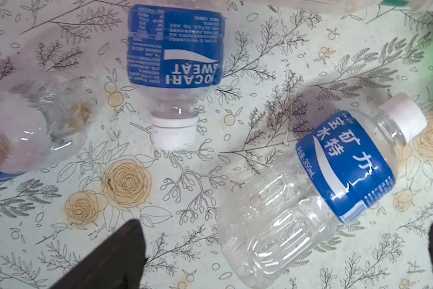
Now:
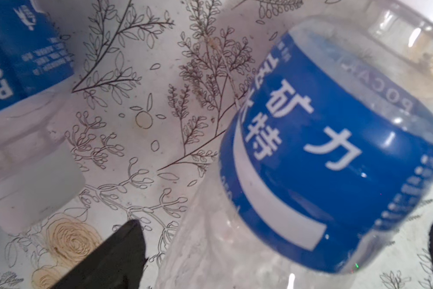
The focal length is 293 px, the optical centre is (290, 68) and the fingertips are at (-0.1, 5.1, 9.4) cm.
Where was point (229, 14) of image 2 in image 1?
[305, 88]
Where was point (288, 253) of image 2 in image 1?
[327, 199]
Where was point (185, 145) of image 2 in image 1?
[245, 144]
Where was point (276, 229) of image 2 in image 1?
[329, 185]
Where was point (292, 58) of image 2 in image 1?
[353, 122]
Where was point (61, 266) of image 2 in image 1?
[103, 195]
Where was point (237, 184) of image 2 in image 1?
[316, 162]
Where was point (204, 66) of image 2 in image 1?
[279, 106]
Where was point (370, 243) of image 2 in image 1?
[358, 207]
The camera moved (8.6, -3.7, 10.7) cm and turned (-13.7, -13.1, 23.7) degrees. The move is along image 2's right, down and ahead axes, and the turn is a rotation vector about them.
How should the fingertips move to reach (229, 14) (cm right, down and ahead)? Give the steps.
Match in image 1: (305, 88)
Lens distortion: small
With the camera's turn undone = (305, 88) rotated by (13.7, 13.1, -23.7) degrees = (366, -4)
Disparity in x = 366 - 229 = 137 px
Pixels from centre = 366 - 290 = 76 px
Depth = (focal length * move right - pixels from centre * move ahead) / disparity = (293 * 8.6 - 76 * 10.7) / 137 = (2519.8 - 813.2) / 137 = 1706.6 / 137 = 12.5 cm
Right of the camera = (x - centre x) * depth / focal length = (229 - 290) * 12.5 / 293 = -2.6 cm
Down from the camera = (y - centre y) * depth / focal length = (14 - 68) * 12.5 / 293 = -2.3 cm
Offset = (right, down, depth) - fingertips = (-2.6, -2.3, 12.5) - (-0.1, 5.1, 9.4) = (-2.5, -7.4, 3.1) cm
If I closed now, would that point be between the fingertips? no
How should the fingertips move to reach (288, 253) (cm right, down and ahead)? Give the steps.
Match in image 1: (327, 199)
Lens distortion: small
With the camera's turn undone = (327, 199) rotated by (13.7, 13.1, -23.7) degrees = (429, 91)
Disparity in y = 91 - 253 = -162 px
Pixels from centre = 91 - 68 = 23 px
Depth = (focal length * move down - pixels from centre * move ahead) / disparity = (293 * (-3.7) - 23 * 10.7) / (-162) = (-1084.1 - 246.1) / (-162) = -1330.2 / (-162) = 8.2 cm
Right of the camera: about 0.0 cm
Down from the camera: about 4.8 cm
Offset = (right, down, depth) - fingertips = (0.0, 4.8, 8.2) - (-0.1, 5.1, 9.4) = (0.1, -0.3, -1.2) cm
If I closed now, would that point be between the fingertips? yes
